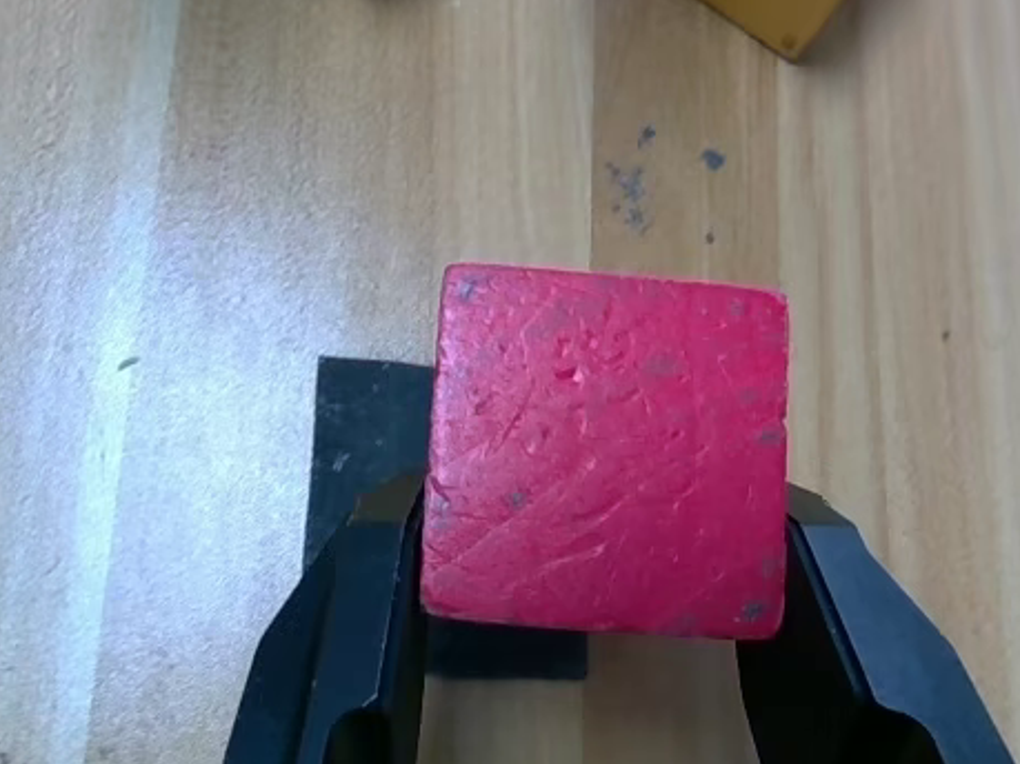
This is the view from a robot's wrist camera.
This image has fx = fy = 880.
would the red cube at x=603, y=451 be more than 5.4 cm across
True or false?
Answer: false
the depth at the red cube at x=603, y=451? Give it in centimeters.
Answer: About 10.0 cm from the camera.
